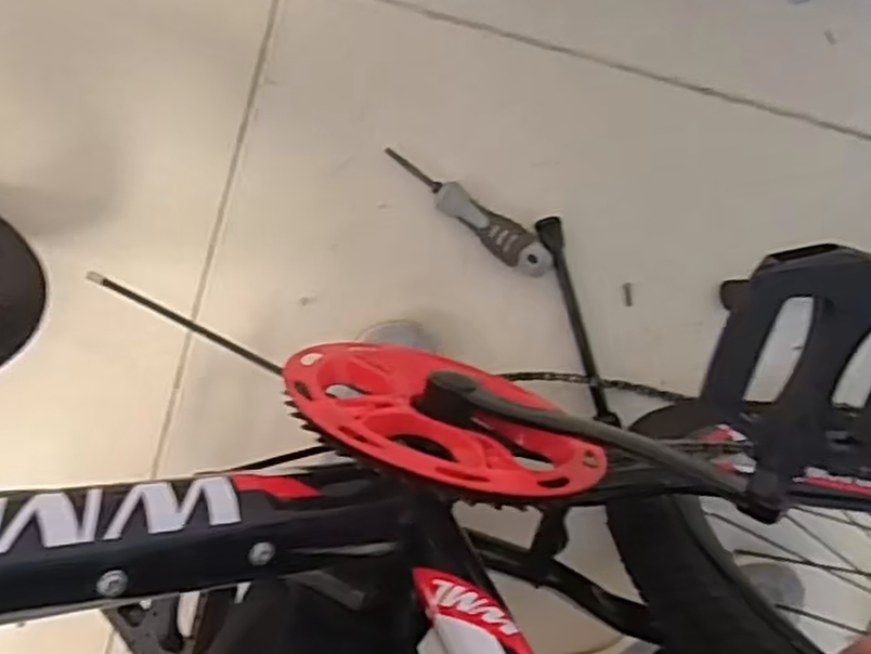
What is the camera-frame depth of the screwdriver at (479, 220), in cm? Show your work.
Edges: (385, 151), (553, 259)
True size parallel to the image plane ≈ 17.1 cm
Size in the image = sqrt((553 - 385)^2 + (259 - 151)^2) = 200 px
Focal length ≈ 810 px
Distance = focal length * true size / size in the image = 810 * 17.1 / 200 = 69.3 cm
